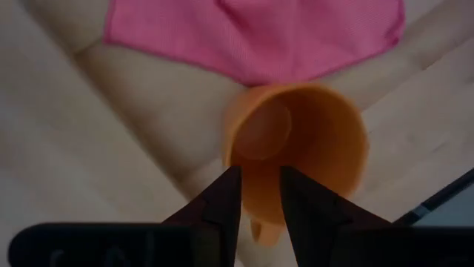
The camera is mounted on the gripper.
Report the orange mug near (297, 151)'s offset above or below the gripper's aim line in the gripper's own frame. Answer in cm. You'd move 3.0 cm down.
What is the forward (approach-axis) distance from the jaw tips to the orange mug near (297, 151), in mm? Estimated 99 mm.
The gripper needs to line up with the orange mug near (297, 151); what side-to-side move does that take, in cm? Maybe 4.1 cm right.
